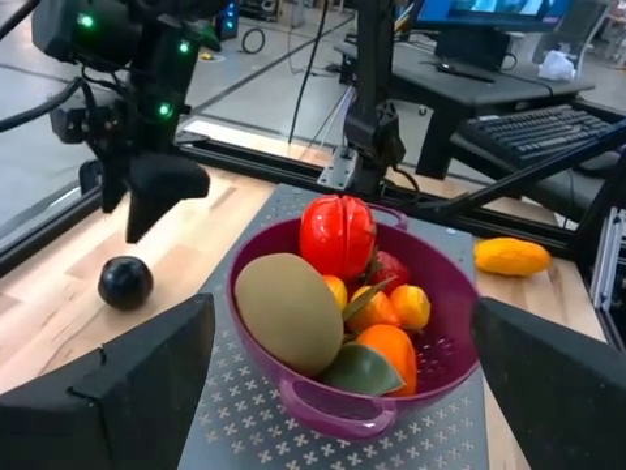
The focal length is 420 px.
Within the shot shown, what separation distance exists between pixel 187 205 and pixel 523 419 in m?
0.629

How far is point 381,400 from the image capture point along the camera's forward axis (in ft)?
0.598

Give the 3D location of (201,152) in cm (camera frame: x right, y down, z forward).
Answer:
(-21.0, -15.5, 78.9)

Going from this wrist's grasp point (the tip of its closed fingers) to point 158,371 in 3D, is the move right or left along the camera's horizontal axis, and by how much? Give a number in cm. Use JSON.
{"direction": "left", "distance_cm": 3.6}

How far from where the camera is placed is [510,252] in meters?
0.610

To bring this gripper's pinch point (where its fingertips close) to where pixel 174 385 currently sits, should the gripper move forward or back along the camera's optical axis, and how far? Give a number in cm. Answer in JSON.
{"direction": "back", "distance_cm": 2.9}

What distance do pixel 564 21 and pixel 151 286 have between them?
1256mm

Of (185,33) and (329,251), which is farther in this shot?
(185,33)

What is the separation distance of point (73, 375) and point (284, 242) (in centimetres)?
22.4

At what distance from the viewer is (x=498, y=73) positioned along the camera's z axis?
3.620ft

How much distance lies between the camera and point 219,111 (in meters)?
3.211

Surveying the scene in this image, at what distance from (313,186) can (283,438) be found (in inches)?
21.40

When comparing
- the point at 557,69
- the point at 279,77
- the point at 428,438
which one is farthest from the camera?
the point at 279,77

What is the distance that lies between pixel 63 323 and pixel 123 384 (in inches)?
17.76

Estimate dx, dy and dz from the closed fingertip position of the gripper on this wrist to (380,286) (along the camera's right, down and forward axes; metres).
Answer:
(0.030, 0.010, 0.136)

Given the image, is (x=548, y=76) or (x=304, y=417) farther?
(x=548, y=76)

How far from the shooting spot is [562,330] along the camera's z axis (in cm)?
8.4

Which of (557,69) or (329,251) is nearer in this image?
(329,251)

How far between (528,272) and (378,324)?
0.456 metres

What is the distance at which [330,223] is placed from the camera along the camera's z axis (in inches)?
10.41

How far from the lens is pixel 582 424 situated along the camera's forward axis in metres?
0.070

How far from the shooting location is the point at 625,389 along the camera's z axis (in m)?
0.062

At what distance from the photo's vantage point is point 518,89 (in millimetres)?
1009

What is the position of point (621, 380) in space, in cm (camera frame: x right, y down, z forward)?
(4.7, 2.2, 6.5)

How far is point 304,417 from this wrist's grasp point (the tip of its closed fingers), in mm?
95

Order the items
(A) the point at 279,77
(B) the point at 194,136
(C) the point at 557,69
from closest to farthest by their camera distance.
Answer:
(B) the point at 194,136
(C) the point at 557,69
(A) the point at 279,77

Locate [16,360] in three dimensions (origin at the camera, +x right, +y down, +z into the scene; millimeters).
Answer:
(-285, 121, 395)
